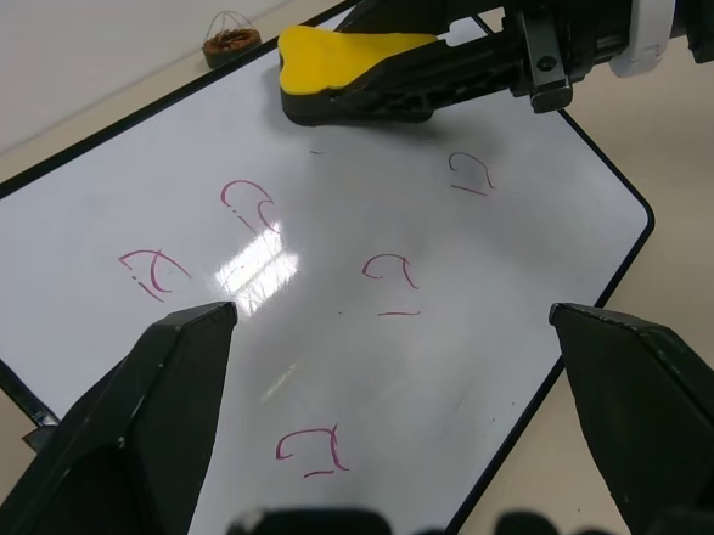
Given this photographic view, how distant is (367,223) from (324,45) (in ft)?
0.263

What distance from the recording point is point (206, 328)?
0.279 ft

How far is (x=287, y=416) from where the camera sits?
191 mm

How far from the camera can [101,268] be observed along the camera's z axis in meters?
0.185

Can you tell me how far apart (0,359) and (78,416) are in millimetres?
132

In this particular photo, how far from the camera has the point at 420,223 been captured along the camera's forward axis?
242 mm

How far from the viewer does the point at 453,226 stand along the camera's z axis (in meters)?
0.247

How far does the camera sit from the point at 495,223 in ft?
0.845

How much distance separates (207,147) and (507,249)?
159 mm

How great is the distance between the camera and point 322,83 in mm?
198

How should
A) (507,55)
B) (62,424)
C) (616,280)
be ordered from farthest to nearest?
(616,280)
(507,55)
(62,424)

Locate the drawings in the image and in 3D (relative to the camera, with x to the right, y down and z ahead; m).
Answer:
(387, 276), at (0.014, 0.004, 0.227)

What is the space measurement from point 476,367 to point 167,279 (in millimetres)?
143

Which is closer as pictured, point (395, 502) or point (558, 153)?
point (395, 502)

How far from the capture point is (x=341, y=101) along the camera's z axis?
0.666ft

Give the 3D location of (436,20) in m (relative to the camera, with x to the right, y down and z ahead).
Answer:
(0.033, -0.104, 0.201)

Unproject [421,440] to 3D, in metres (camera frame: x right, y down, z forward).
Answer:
(0.028, 0.074, 0.203)

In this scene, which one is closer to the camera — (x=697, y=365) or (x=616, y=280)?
(x=697, y=365)
